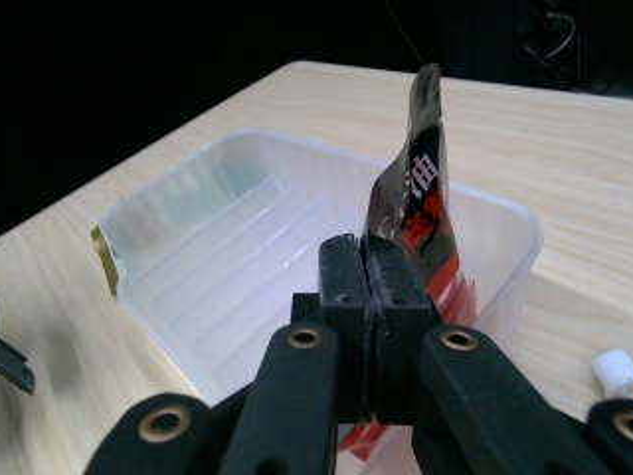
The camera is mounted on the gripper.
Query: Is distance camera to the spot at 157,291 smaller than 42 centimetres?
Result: Yes
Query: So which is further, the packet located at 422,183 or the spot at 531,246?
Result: The spot at 531,246
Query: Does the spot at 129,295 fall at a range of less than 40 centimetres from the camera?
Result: Yes
